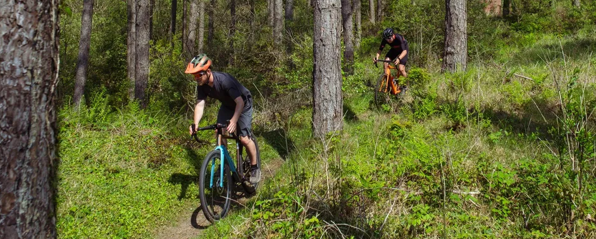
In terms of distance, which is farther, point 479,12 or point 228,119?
point 479,12

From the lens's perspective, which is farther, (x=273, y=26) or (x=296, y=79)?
(x=273, y=26)

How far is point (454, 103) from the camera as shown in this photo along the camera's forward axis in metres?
8.26

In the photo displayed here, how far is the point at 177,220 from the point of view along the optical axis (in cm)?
601

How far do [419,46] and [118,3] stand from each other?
63.1 ft

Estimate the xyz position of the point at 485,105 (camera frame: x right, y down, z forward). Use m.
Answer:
(3.55, -0.26, 8.24)

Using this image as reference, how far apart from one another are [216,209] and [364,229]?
259cm

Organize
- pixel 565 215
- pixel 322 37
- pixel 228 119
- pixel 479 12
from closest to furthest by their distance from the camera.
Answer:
pixel 565 215, pixel 228 119, pixel 322 37, pixel 479 12

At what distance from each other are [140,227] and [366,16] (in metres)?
28.5

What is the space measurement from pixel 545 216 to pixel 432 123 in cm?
340

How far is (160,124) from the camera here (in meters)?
8.61

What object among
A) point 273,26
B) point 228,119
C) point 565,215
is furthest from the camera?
point 273,26

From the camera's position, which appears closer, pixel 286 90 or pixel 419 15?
pixel 286 90

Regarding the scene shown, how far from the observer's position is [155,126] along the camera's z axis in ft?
27.6

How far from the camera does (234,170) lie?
5900mm

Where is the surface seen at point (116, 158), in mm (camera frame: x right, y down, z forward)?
(-2952, 639, 7084)

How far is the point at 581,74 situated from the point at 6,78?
9.86 metres

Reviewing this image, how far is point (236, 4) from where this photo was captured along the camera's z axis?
27.2 m

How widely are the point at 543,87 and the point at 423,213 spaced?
5533 millimetres

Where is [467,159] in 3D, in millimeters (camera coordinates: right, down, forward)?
(2297, 539, 5881)

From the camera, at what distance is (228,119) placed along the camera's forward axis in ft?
19.9

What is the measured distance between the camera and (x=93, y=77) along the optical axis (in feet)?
67.2

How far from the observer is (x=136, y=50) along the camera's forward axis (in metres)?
14.4
